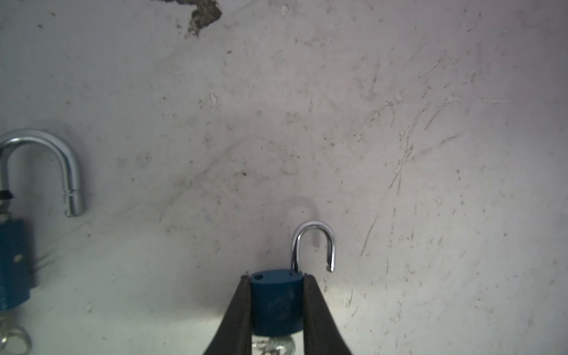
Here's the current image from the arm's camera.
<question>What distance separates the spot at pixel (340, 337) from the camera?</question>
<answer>6.2 cm.</answer>
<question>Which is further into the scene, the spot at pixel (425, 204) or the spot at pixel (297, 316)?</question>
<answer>The spot at pixel (425, 204).</answer>
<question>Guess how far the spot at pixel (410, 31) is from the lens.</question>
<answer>10.5 cm.</answer>
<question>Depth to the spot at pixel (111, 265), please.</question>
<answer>9.7 cm.</answer>
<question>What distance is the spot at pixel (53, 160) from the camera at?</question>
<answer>9.2 cm.</answer>
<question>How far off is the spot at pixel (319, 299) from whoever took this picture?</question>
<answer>7.7 cm.</answer>
